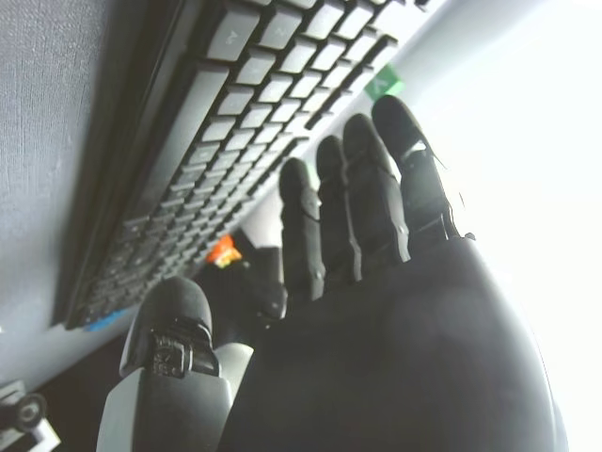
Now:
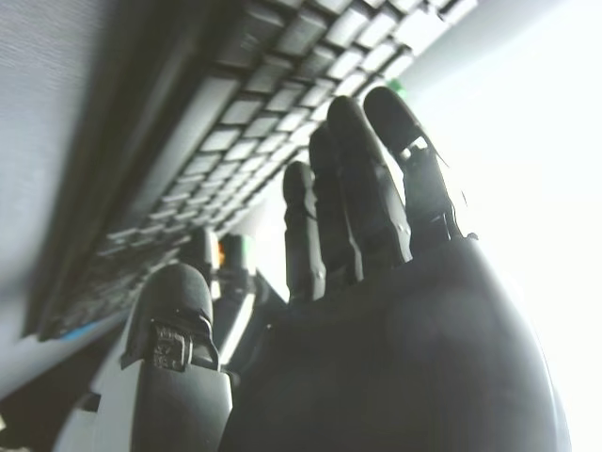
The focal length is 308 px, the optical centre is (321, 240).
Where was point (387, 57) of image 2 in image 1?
[370, 48]
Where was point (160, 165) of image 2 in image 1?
[166, 153]
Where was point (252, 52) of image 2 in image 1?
[238, 47]
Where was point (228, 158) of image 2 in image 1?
[228, 149]
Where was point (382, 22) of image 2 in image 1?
[358, 14]
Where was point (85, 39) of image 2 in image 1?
[96, 42]
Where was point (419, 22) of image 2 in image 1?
[397, 13]
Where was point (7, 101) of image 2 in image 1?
[34, 97]
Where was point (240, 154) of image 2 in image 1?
[239, 145]
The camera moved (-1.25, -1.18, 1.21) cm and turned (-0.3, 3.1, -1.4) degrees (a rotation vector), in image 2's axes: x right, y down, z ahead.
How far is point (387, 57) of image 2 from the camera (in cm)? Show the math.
Same point in image 1: (370, 48)
Lens distortion: small
Without the rotation = (370, 48) rotated by (0.3, -3.1, 1.4) degrees = (358, 48)
Parallax in x = 358 − 387 = -29 px
Pixels from centre = 358 − 321 = 37 px
Depth = (focal length × move right − pixels from centre × move ahead) / parallax = (308 × (-1.25) − 37 × 1.21) / (-29) = (-385 − 44.77) / (-29) = -429.77 / (-29) = 14.8 cm
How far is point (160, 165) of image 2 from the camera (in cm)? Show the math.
Same point in image 1: (166, 153)
Lens distortion: small
Without the rotation = (166, 153) rotated by (0.3, -3.1, 1.4) degrees = (147, 145)
Parallax in y = 145 − 165 = -20 px
Pixels from centre = 145 − 240 = -95 px
Depth = (focal length × move down − pixels from centre × move ahead) / parallax = (308 × (-1.18) − (-95) × 1.21) / (-20) = (-363.44 − (-114.95)) / (-20) = -248.49 / (-20) = 12.4 cm
